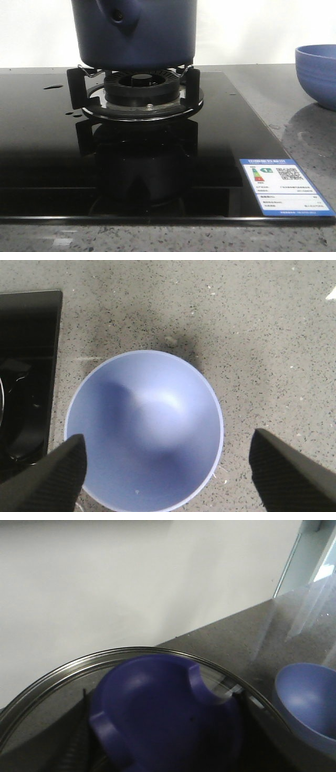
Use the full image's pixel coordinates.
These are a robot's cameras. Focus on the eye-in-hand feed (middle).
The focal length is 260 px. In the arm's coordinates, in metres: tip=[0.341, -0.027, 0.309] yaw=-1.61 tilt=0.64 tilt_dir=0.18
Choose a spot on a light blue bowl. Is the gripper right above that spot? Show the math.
Light blue bowl: pixel (142, 428)
Spot straight below the gripper: (195, 449)
Gap right in the image ~ -0.062 m
Gap up in the image ~ 0.026 m
Image right, in the arm's axes = (cos(yaw), sin(yaw)) = (cos(-1.61), sin(-1.61)) = (-0.039, -0.999)
Image up, in the arm's axes = (-sin(yaw), cos(yaw)) = (0.999, -0.039)
Move = gap right * image right + gap up * image up = -0.062 * (-0.039, -0.999) + 0.026 * (0.999, -0.039) = (0.028, 0.061) m
New position = tip + move = (0.341, -0.027) + (0.028, 0.061) = (0.369, 0.034) m
Length of the move = sqrt(0.028**2 + 0.061**2) = 0.067 m
Lined up (within 0.02 m)? 0.067 >= 0.02, so no
